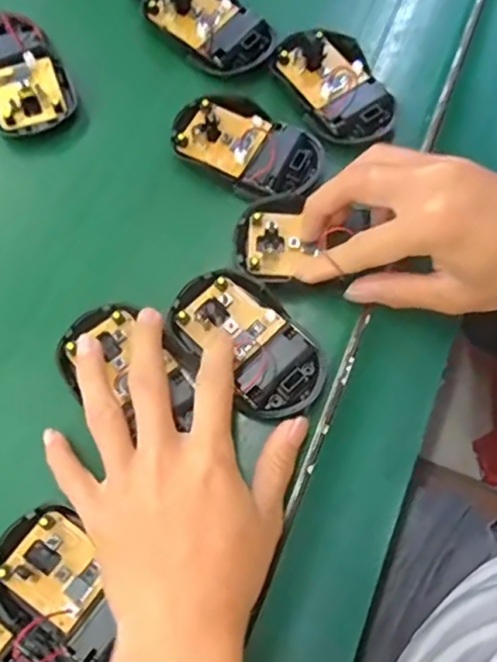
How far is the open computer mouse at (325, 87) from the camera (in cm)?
37.5
